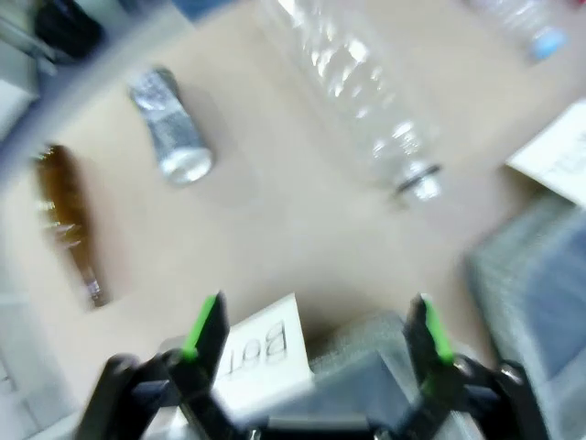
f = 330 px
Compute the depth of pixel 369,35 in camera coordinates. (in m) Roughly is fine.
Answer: 0.30 metres, roughly.
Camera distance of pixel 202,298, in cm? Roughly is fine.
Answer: It's roughly 32 centimetres from the lens.
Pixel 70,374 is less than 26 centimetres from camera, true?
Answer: No
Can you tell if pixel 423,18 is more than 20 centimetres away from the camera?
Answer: Yes
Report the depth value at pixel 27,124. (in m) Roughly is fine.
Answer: Maybe 1.49 metres.
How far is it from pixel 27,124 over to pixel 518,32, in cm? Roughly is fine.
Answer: Approximately 228 centimetres.
